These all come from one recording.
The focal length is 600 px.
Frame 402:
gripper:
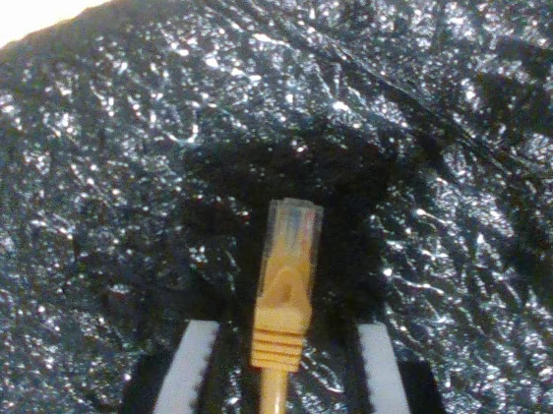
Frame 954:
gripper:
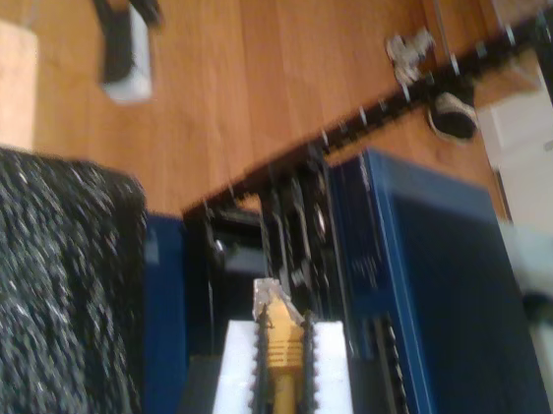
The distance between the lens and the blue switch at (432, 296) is 49.5 cm.
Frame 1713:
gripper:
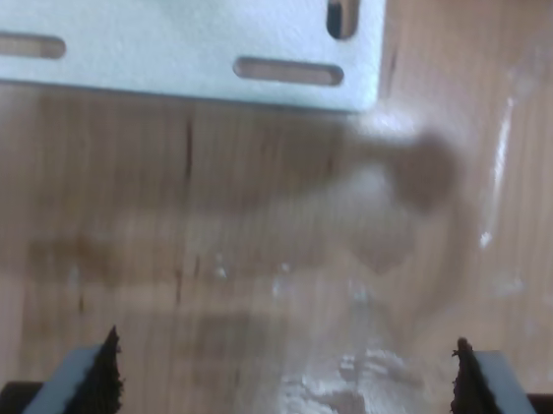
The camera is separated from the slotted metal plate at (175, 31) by 15.8 cm.
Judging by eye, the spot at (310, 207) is 17.3 cm from the camera.
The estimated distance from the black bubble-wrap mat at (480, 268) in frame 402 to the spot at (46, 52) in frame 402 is 11.1 cm.
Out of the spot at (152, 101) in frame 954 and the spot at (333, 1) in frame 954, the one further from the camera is the spot at (333, 1) in frame 954.
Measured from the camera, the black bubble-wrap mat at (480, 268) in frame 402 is 14.6 cm away.
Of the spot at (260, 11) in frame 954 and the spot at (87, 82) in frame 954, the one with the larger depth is the spot at (260, 11) in frame 954.
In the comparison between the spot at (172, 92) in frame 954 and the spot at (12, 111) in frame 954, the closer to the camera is the spot at (12, 111) in frame 954.
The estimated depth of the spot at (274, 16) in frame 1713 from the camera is 16.0 cm.
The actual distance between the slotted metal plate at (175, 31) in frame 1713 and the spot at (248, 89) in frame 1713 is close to 2.4 cm.
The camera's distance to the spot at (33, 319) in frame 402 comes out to 13.8 cm.
